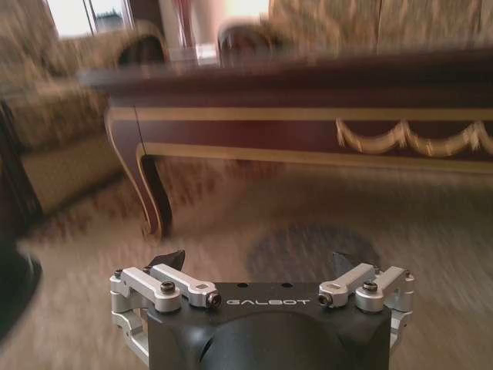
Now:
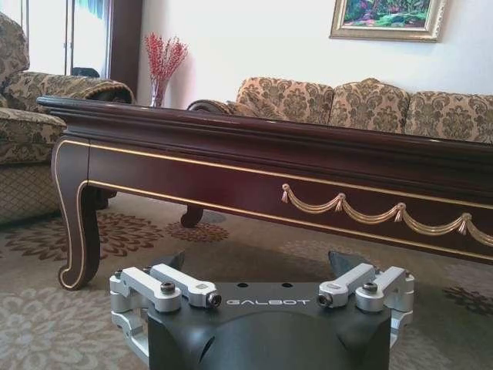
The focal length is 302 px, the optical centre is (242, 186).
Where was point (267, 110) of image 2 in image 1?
[305, 17]
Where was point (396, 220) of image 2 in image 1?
[474, 149]
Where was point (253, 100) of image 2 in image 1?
[288, 9]
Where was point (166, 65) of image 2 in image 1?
out of view
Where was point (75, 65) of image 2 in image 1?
[96, 11]
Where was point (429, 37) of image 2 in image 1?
out of view
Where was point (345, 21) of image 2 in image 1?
out of view
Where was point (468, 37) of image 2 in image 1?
out of view
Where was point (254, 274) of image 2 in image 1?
[316, 204]
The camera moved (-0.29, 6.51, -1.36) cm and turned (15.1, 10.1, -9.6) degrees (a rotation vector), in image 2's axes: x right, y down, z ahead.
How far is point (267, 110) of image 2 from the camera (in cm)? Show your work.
In image 1: (305, 17)
Lens distortion: small
Corrected for the turn = (305, 17) rotated by (-15.1, -10.1, 9.6) degrees = (265, 119)
Shift in y = 119 - 110 = 9 px, too small to triangulate
Depth ≈ 184.3 cm
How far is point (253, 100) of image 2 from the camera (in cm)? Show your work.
In image 1: (288, 9)
Lens distortion: small
Corrected for the turn = (288, 9) rotated by (-15.1, -10.1, 9.6) degrees = (252, 110)
Shift in y = 110 - 100 = 10 px
Pixels from centre = 110 - 186 = -76 px
Depth = (focal length × move down - pixels from centre × move ahead) / shift = (302 × 6.51 - (-76) × (-1.36)) / 10 = (1966.02 - 103.36) / 10 = 1862.66 / 10 = 186.3 cm
